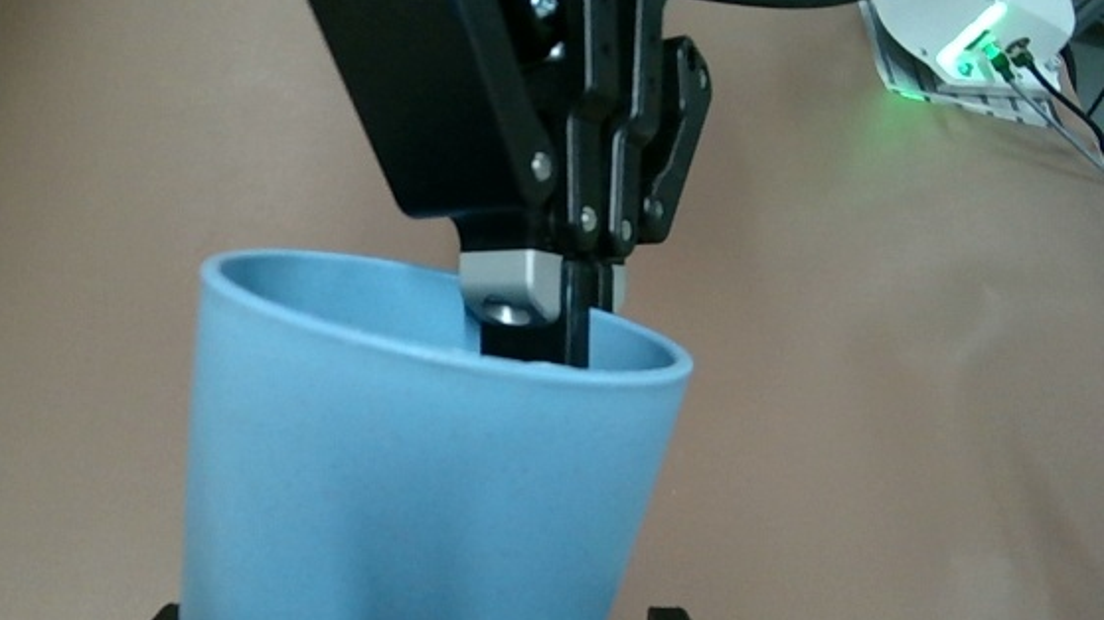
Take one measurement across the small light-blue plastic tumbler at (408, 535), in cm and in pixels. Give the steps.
True size ≈ 7.5 cm
Edges: (185, 520), (628, 551)
Size in pixels = √((628 - 185)² + (551 - 520)²) = 444 px
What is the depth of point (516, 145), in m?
0.14
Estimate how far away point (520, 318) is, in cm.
16.0
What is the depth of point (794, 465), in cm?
55.2
